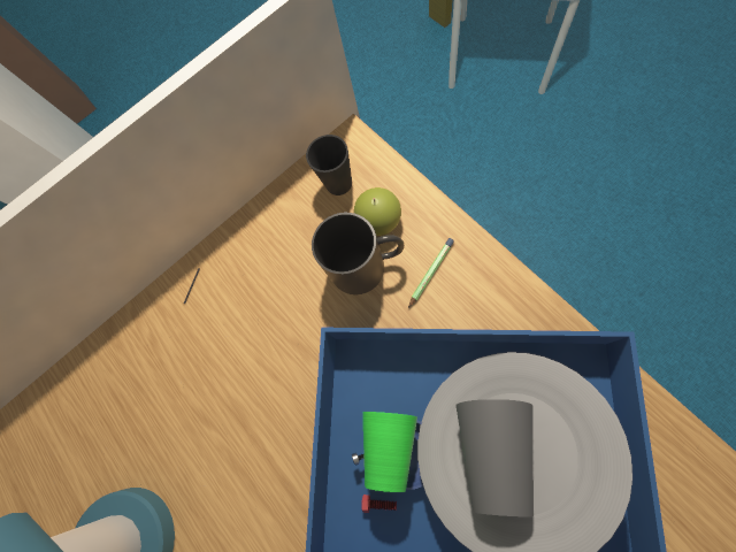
Prompt: Could you work out the distance between pixel <278, 430> and the cup near <329, 158>?
Response: 436 millimetres.

Prompt: From the camera's viewpoint, is the pencil near <431, 271> closer in than the plate near <564, 458>? Return a boolean.
Response: False

Prompt: How much distance separates the camera from pixel <560, 63>?
Response: 1777 millimetres.

Prompt: The mug near <350, 251> is how far from the camera?
Response: 672 millimetres.

